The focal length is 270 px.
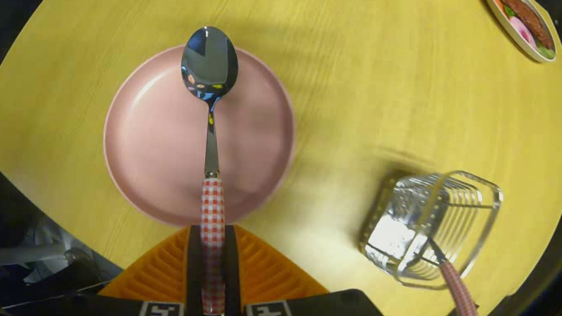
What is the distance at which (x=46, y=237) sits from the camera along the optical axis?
944mm

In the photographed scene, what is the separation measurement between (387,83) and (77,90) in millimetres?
385

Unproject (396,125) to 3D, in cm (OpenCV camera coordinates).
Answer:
(12.3, -3.4, 26.8)

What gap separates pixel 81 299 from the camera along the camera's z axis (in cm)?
5.8

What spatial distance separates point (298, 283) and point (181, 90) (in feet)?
0.820

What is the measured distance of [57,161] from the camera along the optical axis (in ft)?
0.872

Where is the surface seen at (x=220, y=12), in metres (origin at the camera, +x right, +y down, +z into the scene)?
(-0.067, -0.209, 0.291)

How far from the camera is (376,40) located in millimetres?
281

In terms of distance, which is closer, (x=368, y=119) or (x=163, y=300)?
(x=163, y=300)

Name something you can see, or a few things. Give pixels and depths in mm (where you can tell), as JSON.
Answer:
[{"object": "wire cutlery holder", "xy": [430, 227]}, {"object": "metal spoon", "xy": [209, 64], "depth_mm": 159}, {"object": "pink plate", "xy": [151, 147], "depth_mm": 265}]

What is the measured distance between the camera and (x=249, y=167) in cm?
26.2

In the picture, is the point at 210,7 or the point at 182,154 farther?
the point at 210,7

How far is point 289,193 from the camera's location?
263 mm

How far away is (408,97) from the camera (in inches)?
10.68

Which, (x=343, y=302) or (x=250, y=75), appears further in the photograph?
(x=250, y=75)

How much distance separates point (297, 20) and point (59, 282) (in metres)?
1.317

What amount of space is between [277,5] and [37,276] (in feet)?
5.769

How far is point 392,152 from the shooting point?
26.5 centimetres
